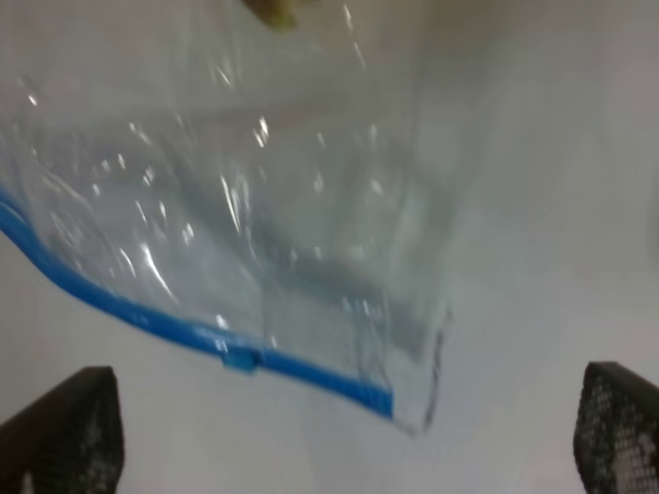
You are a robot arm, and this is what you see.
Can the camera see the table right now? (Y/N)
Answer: Y
